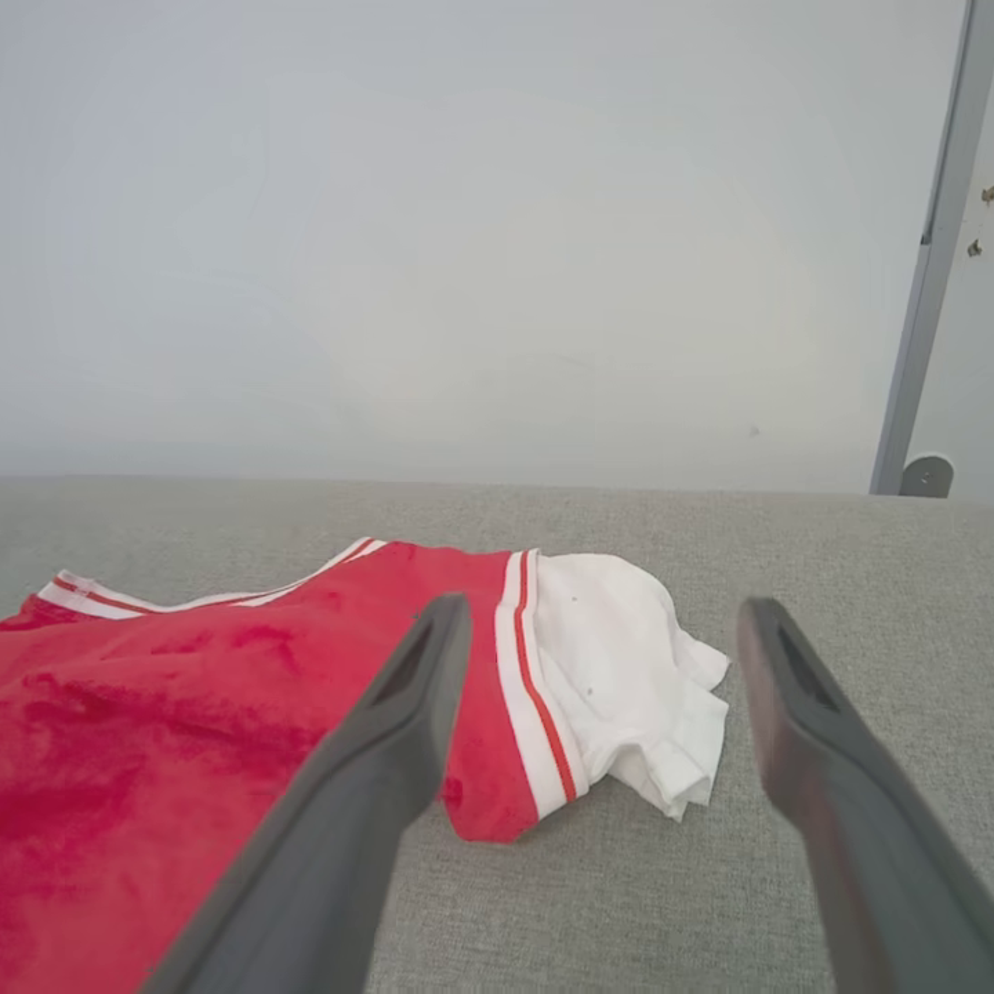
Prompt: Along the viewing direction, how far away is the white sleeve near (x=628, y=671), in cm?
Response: The camera is 26.7 centimetres from the white sleeve near (x=628, y=671).

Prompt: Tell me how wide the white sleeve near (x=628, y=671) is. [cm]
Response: That'd be about 6.7 centimetres.

